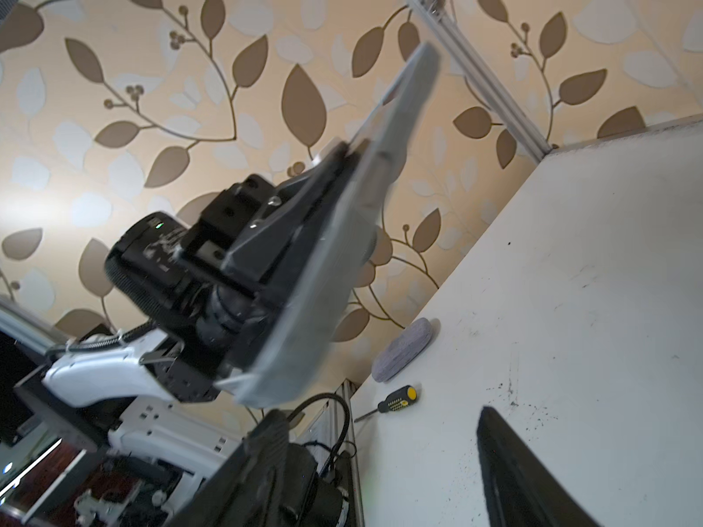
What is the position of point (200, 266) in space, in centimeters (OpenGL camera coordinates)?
(-9.5, -0.2, -20.0)

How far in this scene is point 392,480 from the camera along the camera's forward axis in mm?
427

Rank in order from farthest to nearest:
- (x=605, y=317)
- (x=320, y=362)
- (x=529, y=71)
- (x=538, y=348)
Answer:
(x=529, y=71), (x=538, y=348), (x=605, y=317), (x=320, y=362)

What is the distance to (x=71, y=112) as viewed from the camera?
631mm

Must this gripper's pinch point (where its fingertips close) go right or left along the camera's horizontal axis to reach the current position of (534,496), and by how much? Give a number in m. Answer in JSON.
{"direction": "right", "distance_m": 0.029}

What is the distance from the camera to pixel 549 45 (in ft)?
1.584

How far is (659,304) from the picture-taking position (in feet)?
0.880

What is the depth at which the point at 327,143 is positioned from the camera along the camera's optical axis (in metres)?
0.671

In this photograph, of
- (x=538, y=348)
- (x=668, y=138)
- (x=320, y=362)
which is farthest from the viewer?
(x=668, y=138)

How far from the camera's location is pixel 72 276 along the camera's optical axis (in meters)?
0.686

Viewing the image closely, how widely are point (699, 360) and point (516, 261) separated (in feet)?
0.950

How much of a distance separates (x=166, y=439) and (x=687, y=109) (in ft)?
2.809

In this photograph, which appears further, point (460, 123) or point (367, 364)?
point (367, 364)

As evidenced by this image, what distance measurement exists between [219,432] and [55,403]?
184 millimetres

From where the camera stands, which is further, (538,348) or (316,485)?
(316,485)

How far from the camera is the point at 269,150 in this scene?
2.185 ft

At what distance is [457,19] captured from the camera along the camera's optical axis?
1.965 ft

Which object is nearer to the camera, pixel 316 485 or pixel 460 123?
pixel 316 485

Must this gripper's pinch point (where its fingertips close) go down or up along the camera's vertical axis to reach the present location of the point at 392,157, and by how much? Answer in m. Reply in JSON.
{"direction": "up", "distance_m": 0.077}

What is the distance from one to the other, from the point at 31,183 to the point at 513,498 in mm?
905

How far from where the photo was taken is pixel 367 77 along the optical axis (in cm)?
65.2

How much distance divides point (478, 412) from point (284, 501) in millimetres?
274

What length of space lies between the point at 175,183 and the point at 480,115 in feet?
2.323

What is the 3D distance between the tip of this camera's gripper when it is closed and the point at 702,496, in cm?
26.4

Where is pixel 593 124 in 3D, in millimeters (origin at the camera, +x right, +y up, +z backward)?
(477, 258, -530)

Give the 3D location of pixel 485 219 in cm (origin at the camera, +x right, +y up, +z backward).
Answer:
(34.9, 10.7, -72.8)

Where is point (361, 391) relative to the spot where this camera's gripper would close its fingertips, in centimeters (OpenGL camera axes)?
(1.8, -21.8, -57.1)
